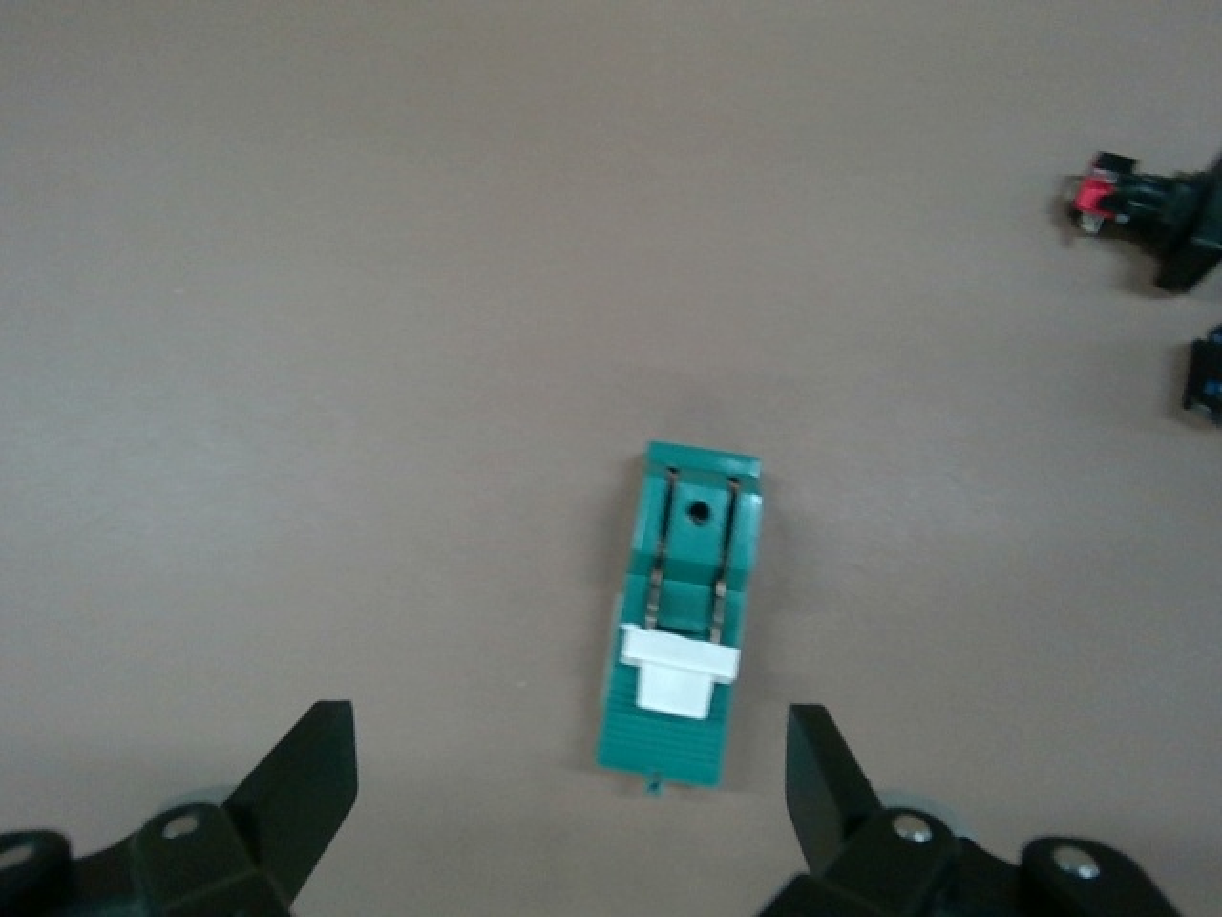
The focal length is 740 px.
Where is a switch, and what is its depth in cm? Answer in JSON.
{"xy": [684, 612], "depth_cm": 26.0}
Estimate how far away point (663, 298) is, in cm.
32.2
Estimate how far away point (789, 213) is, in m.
0.330
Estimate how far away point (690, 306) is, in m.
0.321
